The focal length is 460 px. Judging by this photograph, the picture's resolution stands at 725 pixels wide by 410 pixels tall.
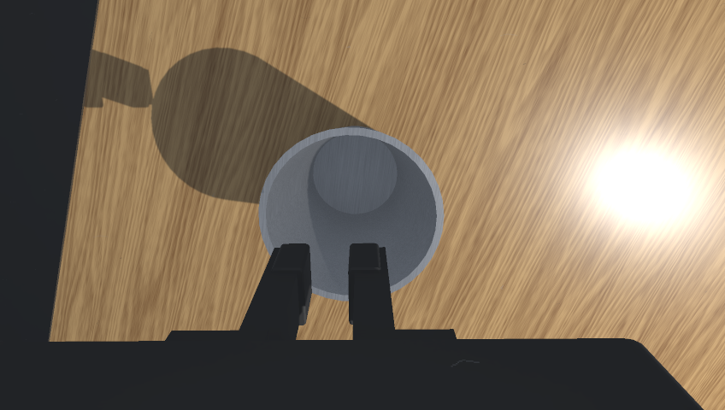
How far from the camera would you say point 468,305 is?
0.29m

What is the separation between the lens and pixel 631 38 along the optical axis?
0.784 feet

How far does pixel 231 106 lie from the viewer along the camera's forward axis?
252mm

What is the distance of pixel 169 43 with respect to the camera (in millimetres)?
241

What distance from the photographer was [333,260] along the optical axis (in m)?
0.22

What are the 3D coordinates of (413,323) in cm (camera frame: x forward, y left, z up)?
(29.5, -3.3, -7.6)

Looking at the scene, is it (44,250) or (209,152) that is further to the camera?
(44,250)

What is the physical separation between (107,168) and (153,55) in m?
0.07

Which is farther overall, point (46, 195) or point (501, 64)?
point (46, 195)

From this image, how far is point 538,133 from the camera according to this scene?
0.837 feet

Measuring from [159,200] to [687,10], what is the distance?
0.999ft

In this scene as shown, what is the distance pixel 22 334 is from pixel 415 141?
1.18m

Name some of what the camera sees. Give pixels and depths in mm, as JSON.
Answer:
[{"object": "cup", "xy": [352, 205], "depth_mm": 265}]

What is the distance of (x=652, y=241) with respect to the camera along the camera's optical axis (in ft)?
0.90

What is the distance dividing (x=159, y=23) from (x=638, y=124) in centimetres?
26.4

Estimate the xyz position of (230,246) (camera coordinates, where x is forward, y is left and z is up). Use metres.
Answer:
(0.278, 0.080, -0.025)

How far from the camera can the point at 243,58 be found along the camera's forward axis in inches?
9.58
